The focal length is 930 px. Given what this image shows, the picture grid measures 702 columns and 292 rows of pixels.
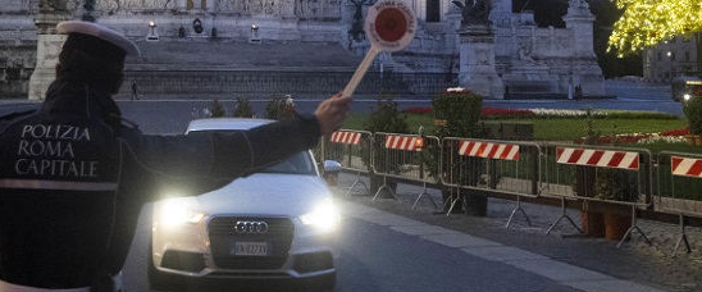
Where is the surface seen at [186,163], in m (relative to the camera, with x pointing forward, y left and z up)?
(3.17, 0.57, -0.06)

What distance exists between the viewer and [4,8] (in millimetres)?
72989

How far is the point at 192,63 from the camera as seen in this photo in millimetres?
61272

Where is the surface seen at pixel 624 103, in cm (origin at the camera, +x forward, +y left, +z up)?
(5491, -1602, 251)

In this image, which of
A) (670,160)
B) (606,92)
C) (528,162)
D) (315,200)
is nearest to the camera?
(315,200)

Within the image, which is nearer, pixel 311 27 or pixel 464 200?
pixel 464 200

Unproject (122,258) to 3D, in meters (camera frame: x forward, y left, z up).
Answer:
(3.22, 0.80, -0.39)

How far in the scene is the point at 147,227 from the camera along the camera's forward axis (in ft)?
41.9

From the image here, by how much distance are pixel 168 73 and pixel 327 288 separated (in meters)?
47.1

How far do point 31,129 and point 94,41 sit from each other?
427 mm

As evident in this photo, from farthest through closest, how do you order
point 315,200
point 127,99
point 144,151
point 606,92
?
point 606,92
point 127,99
point 315,200
point 144,151

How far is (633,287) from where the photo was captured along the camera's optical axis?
9.15 metres

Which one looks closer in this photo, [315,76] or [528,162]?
[528,162]

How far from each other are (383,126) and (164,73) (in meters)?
37.7

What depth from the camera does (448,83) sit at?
5812 centimetres

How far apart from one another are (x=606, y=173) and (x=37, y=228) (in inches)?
413

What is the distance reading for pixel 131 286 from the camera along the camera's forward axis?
28.9 feet

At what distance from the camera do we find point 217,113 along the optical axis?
77.5 ft

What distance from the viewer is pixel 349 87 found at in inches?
131

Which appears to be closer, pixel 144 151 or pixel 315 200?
pixel 144 151

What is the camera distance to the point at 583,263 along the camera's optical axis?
10.6 meters

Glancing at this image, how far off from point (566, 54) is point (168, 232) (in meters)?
65.9

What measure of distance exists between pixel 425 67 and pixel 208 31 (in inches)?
689
